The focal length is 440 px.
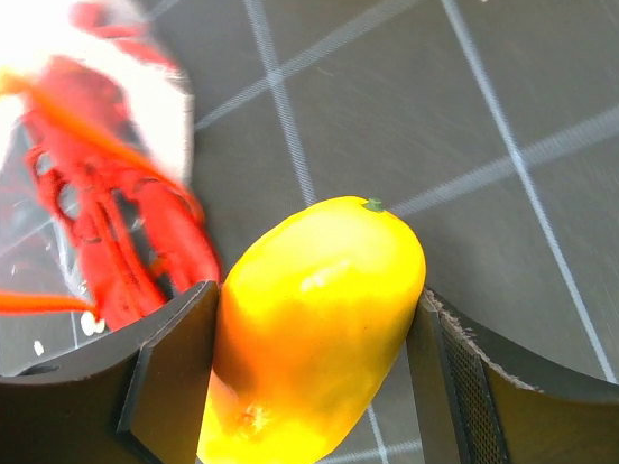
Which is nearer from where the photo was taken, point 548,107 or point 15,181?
point 548,107

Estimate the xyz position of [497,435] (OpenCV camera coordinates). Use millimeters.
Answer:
(31, 33, 69)

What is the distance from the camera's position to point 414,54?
230 millimetres

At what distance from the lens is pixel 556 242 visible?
185mm

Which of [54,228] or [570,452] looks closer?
[570,452]

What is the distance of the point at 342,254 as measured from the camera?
0.404ft

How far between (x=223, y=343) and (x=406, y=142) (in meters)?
0.144

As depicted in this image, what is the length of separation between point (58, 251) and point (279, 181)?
206 mm

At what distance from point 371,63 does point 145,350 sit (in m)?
0.204

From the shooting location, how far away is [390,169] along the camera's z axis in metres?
0.226

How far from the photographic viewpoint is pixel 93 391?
65 mm

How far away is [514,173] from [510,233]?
2.8 cm

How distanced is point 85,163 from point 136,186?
0.041m

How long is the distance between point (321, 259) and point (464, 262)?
0.105 metres

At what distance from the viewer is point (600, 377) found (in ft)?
0.557

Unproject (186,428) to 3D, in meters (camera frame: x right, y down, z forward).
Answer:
(-0.030, 0.048, 0.107)

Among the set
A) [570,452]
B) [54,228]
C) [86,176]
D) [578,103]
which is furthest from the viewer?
[54,228]

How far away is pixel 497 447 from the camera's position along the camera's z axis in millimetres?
69

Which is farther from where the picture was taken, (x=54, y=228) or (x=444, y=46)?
(x=54, y=228)

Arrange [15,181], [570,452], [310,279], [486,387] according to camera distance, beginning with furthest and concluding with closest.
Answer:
[15,181] → [310,279] → [486,387] → [570,452]

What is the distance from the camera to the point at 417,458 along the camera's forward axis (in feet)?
0.650

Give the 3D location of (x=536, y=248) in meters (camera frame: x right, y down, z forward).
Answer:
(0.099, 0.007, 0.188)

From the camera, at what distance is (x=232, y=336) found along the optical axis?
128 mm
